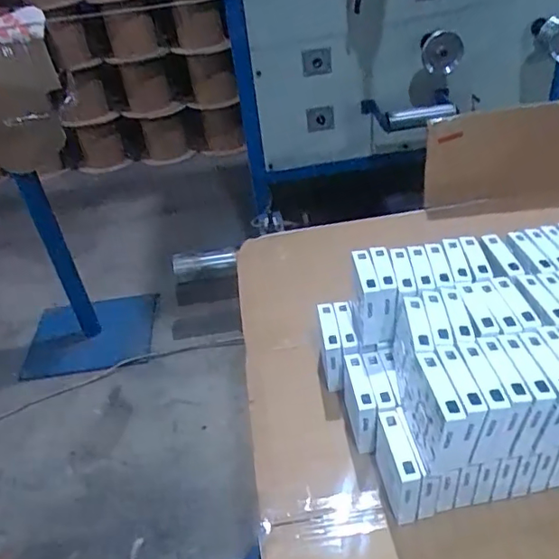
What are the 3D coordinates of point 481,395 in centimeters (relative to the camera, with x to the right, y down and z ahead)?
(18.7, 10.8, 49.4)

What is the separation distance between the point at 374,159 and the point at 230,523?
4.069ft

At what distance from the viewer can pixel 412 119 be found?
1.623m

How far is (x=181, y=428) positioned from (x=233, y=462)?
21.3cm

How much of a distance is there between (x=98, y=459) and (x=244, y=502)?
0.494 meters

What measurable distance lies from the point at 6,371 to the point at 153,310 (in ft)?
1.854

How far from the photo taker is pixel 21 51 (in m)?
1.271

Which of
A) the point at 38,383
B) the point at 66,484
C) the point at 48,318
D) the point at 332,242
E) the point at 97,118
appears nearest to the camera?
the point at 332,242

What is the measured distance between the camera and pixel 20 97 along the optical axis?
4.376 feet

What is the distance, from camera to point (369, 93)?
6.275ft

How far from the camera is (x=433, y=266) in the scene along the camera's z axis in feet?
2.125

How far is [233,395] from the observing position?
1.646 metres

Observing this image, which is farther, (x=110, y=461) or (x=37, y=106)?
(x=110, y=461)

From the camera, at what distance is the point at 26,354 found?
1.989m

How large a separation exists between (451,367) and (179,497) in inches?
44.47

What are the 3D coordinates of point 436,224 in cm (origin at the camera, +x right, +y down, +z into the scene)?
(31.2, -10.9, 106.4)

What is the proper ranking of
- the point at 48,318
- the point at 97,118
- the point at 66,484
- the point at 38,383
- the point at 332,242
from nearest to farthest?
the point at 332,242, the point at 66,484, the point at 38,383, the point at 48,318, the point at 97,118

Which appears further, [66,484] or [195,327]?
[195,327]

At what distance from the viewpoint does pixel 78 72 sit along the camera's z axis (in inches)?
87.19

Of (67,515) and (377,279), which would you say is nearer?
(377,279)

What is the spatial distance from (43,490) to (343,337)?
123.7 centimetres

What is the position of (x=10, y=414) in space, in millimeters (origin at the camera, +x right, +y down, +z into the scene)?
(-870, 438, 1741)

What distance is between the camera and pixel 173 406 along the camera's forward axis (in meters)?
1.663
